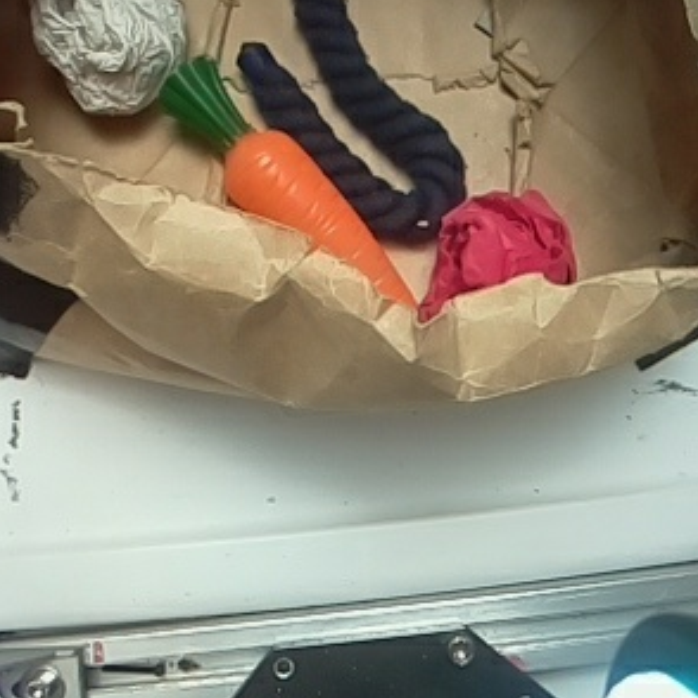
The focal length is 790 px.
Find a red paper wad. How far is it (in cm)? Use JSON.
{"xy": [499, 250], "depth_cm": 26.9}
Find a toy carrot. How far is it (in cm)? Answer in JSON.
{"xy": [290, 179], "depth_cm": 26.3}
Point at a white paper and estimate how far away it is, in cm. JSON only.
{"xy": [110, 15], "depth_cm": 25.1}
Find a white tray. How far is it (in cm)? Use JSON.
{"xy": [345, 497], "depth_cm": 28.4}
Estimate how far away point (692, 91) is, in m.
0.255
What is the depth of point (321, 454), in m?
0.284
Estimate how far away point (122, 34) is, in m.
0.251
